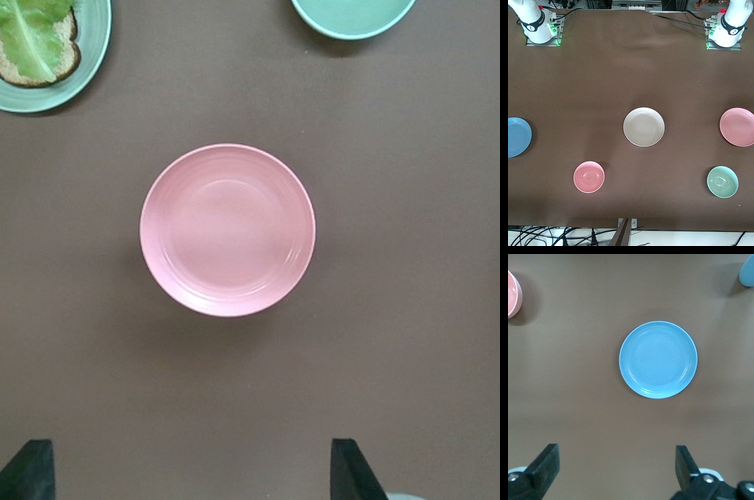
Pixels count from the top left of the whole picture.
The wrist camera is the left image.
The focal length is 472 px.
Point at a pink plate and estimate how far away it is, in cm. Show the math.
Pixel: (227, 227)
Endpoints: (140, 230), (314, 230)
Apparent size = 314 - 140 = 174 px
Real size ≈ 19.7 cm
Distance from the camera = focal length × real size / apparent size = 472 × 19.7 / 174 = 53.4 cm
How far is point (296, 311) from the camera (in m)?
0.58
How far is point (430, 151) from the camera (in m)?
0.53
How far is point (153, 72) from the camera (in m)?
0.51
